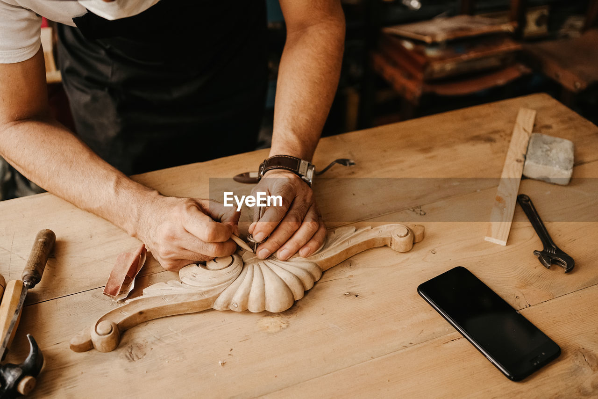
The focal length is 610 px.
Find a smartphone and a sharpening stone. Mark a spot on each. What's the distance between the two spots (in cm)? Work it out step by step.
Smartphone: at (489, 323), depth ≈ 63.8 cm
Sharpening stone: at (549, 159), depth ≈ 82.8 cm
Difference across the image ≈ 23.2 cm
Depth difference = 82.8 - 63.8 = 19.0 cm
Distance = √(difference across the image² + depth difference²) = √(23.2² + 19.0²) = 30.0 cm
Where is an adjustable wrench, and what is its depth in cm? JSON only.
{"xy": [545, 238], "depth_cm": 72.8}
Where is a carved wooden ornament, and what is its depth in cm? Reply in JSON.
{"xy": [240, 284], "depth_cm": 66.8}
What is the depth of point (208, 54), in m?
0.942
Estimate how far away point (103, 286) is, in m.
0.691
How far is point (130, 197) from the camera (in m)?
0.753
